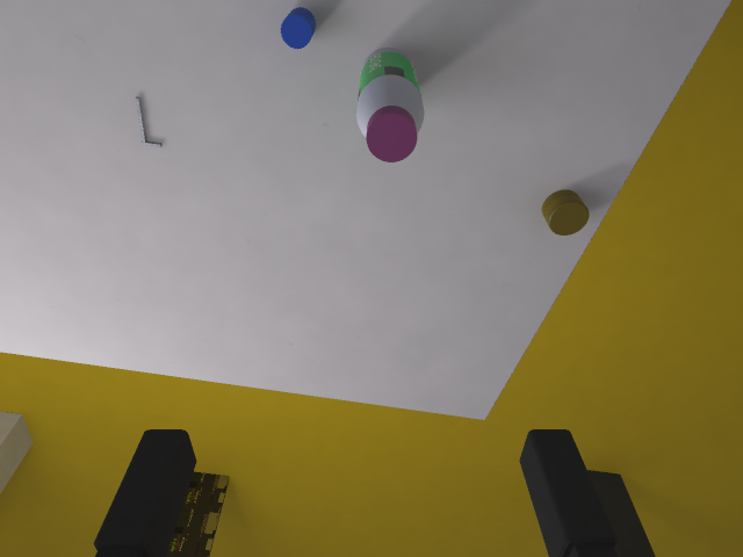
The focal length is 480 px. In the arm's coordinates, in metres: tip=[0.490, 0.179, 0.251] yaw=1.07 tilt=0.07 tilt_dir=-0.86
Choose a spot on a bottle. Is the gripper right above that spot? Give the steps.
Bottle: at (389, 105)
Going straight down, the gripper lands at: (369, 125)
Error right in the image ≈ 0.011 m
Error up in the image ≈ 0.006 m
Image right, in the arm's axes = (cos(yaw), sin(yaw)) = (cos(1.07), sin(1.07)) = (0.480, 0.877)
Image up, in the arm's axes = (-sin(yaw), cos(yaw)) = (-0.877, 0.480)
Move = error right × image right + error up × image up = 0.011 × (0.480, 0.877) + 0.006 × (-0.877, 0.480) = (0.000, 0.013) m
New position = tip + move = (0.490, 0.179) + (0.000, 0.013) = (0.490, 0.192) m
Length of the move = √(0.000² + 0.013²) = 0.013 m
Lined up (within 0.02 m)? 0.013 < 0.02, so yes
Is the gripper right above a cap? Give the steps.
Cap: at (298, 28)
Going straight down, the gripper lands at: (369, 125)
Error right in the image ≈ -0.051 m
Error up in the image ≈ 0.031 m
Image right, in the arm's axes = (cos(yaw), sin(yaw)) = (cos(1.07), sin(1.07)) = (0.480, 0.877)
Image up, in the arm's axes = (-sin(yaw), cos(yaw)) = (-0.877, 0.480)
Move = error right × image right + error up × image up = -0.051 × (0.480, 0.877) + 0.031 × (-0.877, 0.480) = (-0.052, -0.030) m
New position = tip + move = (0.490, 0.179) + (-0.052, -0.030) = (0.438, 0.149) m
Length of the move = √((-0.052)² + (-0.030)²) = 0.060 m
Lined up (within 0.02 m)? 0.060 ≥ 0.02, so no
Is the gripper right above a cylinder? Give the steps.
Cylinder: at (564, 212)
Going straight down, the gripper lands at: (369, 125)
Error right in the image ≈ 0.176 m
Error up in the image ≈ -0.113 m
Image right, in the arm's axes = (cos(yaw), sin(yaw)) = (cos(1.07), sin(1.07)) = (0.480, 0.877)
Image up, in the arm's axes = (-sin(yaw), cos(yaw)) = (-0.877, 0.480)
Move = error right × image right + error up × image up = 0.176 × (0.480, 0.877) + (-0.113) × (-0.877, 0.480) = (0.184, 0.100) m
New position = tip + move = (0.490, 0.179) + (0.184, 0.100) = (0.674, 0.279) m
Length of the move = √(0.184² + 0.100²) = 0.209 m
Lined up (within 0.02 m)? 0.209 ≥ 0.02, so no
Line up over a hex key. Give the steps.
Hex key: at (143, 125)
Going straight down, the gripper lands at: (369, 125)
Error right in the image ≈ -0.193 m
Error up in the image ≈ -0.051 m
Image right, in the arm's axes = (cos(yaw), sin(yaw)) = (cos(1.07), sin(1.07)) = (0.480, 0.877)
Image up, in the arm's axes = (-sin(yaw), cos(yaw)) = (-0.877, 0.480)
Move = error right × image right + error up × image up = -0.193 × (0.480, 0.877) + (-0.051) × (-0.877, 0.480) = (-0.048, -0.194) m
New position = tip + move = (0.490, 0.179) + (-0.048, -0.194) = (0.442, -0.015) m
Length of the move = √((-0.048)² + (-0.194)²) = 0.200 m
Lined up before the move (within 0.02 m)? 0.200 ≥ 0.02, so no
